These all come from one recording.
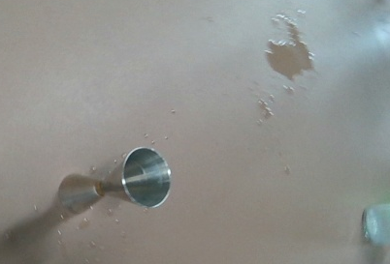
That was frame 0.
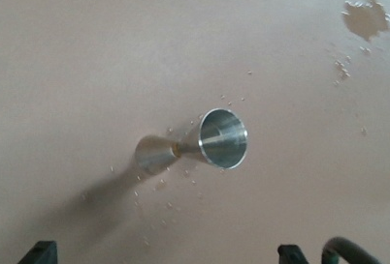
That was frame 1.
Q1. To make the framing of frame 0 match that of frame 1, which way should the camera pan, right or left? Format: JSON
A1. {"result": "left"}

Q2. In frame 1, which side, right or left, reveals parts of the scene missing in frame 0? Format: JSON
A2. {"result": "left"}

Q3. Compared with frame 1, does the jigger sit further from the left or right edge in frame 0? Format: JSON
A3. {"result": "right"}

